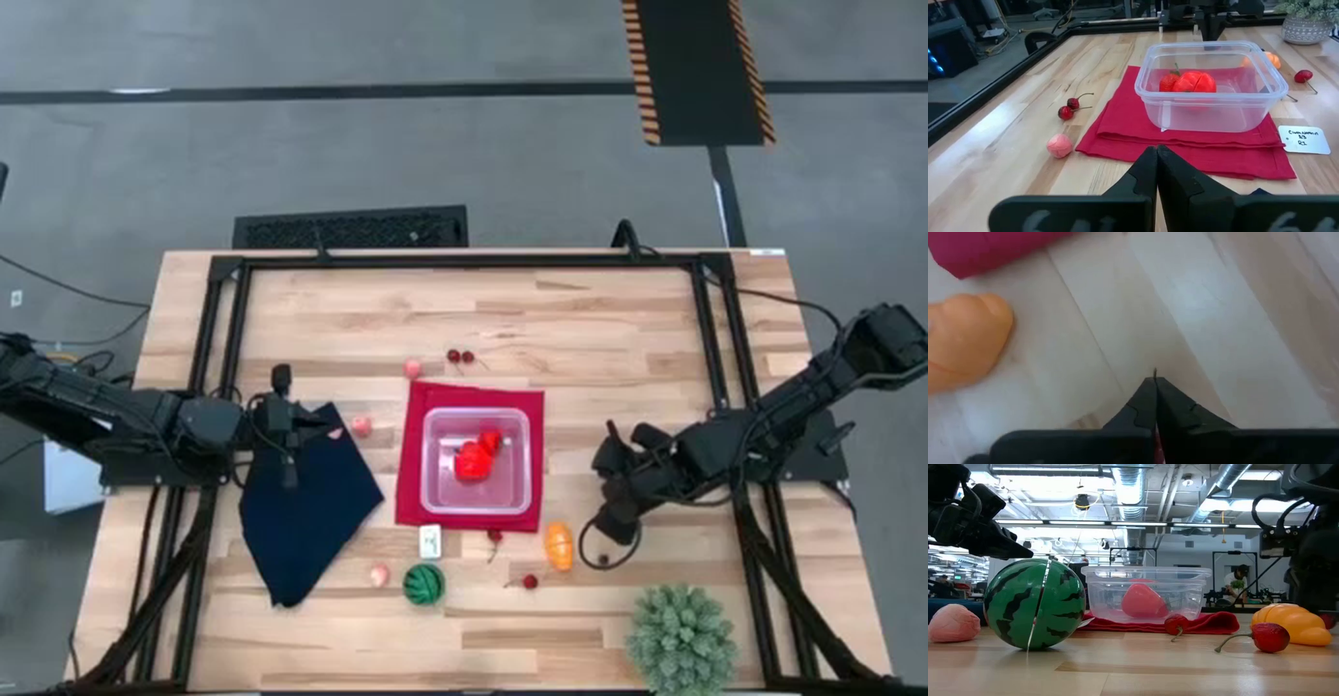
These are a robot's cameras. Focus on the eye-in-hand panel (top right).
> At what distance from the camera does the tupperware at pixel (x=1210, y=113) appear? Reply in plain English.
From the lens, the tupperware at pixel (x=1210, y=113) is about 254 millimeters away.
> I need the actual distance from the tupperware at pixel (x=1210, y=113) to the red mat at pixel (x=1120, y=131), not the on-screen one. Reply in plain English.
The red mat at pixel (x=1120, y=131) lies at a distance from the tupperware at pixel (x=1210, y=113) of about 122 millimeters.
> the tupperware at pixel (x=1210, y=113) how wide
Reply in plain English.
The tupperware at pixel (x=1210, y=113) has a width of 175 millimeters.
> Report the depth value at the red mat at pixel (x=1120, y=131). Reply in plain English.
The red mat at pixel (x=1120, y=131) lies at roughly 292 millimeters from the camera.
